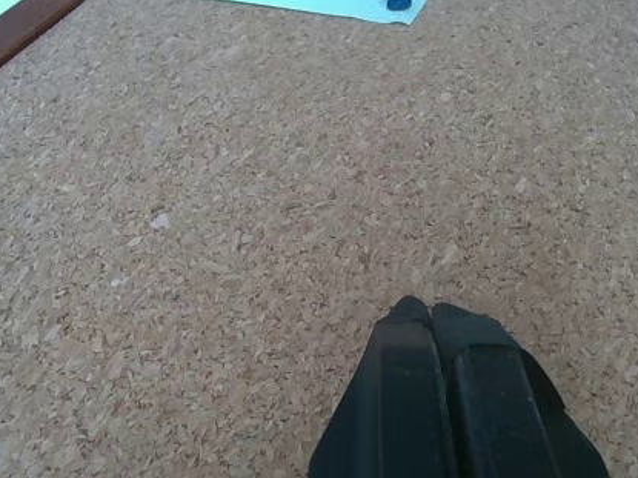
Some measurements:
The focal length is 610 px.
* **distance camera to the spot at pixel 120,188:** 14.3 centimeters
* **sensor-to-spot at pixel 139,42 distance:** 18.8 centimeters
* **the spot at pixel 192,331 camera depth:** 11.4 centimeters
